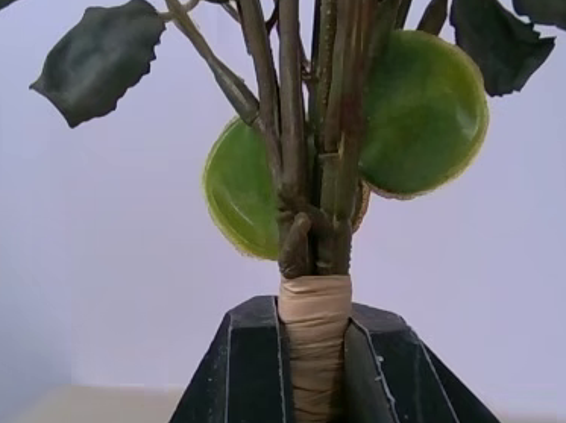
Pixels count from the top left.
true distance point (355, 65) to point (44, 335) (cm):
84.8
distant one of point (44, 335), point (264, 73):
point (44, 335)
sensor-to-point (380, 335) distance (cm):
8.0
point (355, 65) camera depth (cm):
8.9
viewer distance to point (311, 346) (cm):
8.5
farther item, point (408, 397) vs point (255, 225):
point (255, 225)
